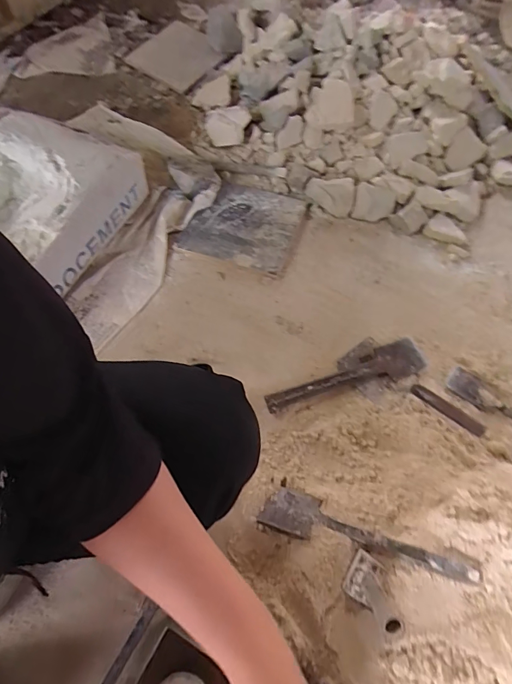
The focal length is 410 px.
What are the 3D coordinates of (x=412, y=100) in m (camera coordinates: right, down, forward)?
(0.427, -0.659, 1.111)

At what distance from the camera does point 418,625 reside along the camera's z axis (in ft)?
1.787

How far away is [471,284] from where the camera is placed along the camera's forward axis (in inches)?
36.45

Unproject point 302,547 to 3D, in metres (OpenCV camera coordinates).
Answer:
(0.071, 0.316, 0.628)

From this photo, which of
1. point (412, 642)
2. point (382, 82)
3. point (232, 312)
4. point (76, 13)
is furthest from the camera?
point (76, 13)

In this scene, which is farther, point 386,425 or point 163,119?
point 163,119

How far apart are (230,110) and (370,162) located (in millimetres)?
371

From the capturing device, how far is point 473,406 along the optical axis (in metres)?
0.784

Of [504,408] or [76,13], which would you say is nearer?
[504,408]

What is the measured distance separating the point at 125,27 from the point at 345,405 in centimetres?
130.3

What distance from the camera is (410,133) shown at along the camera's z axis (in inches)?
41.14

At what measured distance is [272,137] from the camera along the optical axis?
104.1cm

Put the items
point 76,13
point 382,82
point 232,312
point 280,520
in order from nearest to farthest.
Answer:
1. point 280,520
2. point 232,312
3. point 382,82
4. point 76,13

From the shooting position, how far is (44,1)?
123.7 centimetres

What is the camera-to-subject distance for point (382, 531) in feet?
2.063

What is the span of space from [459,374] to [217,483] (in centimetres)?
60.9

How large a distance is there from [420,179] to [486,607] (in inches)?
36.21

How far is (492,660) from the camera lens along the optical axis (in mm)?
519

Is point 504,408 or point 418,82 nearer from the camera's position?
point 504,408

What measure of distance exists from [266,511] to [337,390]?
0.261m

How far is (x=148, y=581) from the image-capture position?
28.4cm

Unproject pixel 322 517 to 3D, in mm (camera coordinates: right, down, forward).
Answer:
(105, 276, 641)

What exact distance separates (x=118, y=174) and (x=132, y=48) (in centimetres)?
68.0
